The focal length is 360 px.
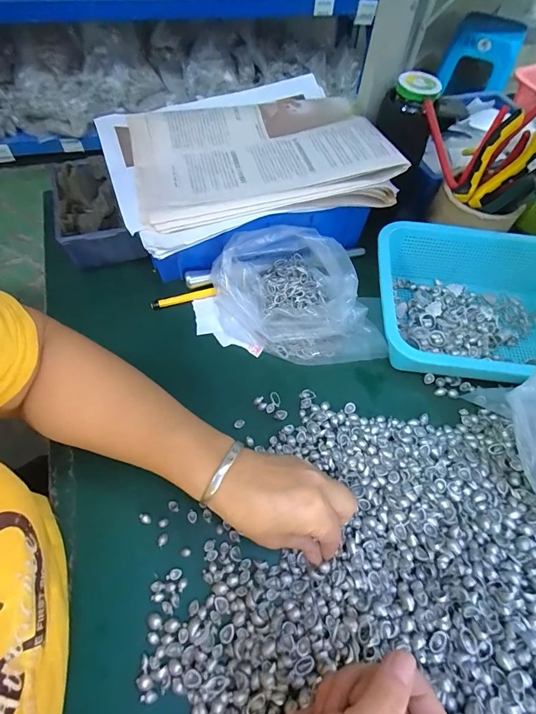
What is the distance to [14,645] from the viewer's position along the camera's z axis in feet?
0.649

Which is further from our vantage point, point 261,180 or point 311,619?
point 261,180

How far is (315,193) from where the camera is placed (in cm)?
38.0

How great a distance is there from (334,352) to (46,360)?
0.907 feet

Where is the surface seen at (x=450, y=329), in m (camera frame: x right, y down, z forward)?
(0.218, -0.032, 0.432)

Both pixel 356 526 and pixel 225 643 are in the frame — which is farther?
pixel 356 526

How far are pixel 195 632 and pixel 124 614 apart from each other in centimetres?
5.8

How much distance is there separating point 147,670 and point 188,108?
22.70 inches

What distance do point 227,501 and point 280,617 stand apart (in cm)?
11.1

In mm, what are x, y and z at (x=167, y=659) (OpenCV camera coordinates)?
(-74, 224, 268)

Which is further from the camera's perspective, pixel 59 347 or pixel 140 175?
pixel 140 175

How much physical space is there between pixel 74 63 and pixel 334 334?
2.073 m

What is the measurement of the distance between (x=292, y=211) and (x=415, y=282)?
0.189 metres

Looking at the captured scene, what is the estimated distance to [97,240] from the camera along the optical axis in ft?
1.411

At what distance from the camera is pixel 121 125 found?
45.7 cm

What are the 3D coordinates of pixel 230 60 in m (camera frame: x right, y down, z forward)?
(-0.156, -1.261, 1.573)

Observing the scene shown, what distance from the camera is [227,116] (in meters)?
0.453

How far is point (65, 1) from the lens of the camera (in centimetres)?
145.2

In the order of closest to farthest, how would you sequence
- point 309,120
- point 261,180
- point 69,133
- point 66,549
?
point 66,549
point 261,180
point 309,120
point 69,133

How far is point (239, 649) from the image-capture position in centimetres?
27.1

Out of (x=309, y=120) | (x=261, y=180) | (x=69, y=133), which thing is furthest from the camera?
(x=69, y=133)

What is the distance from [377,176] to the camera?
383 millimetres

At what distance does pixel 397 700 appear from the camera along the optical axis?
0.619 ft
